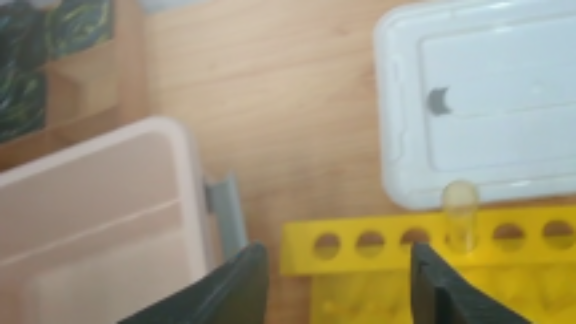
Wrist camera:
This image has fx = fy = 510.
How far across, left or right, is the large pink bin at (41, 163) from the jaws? Left: 233 mm.
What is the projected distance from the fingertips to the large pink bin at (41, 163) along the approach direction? 177 mm.
